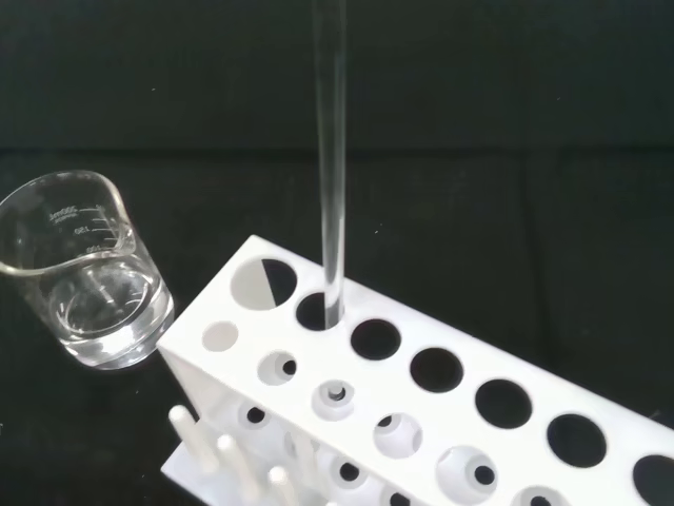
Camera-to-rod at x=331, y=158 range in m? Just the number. 0.20
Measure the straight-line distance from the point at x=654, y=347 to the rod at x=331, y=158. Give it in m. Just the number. 0.25
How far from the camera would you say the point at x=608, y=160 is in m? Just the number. 0.44
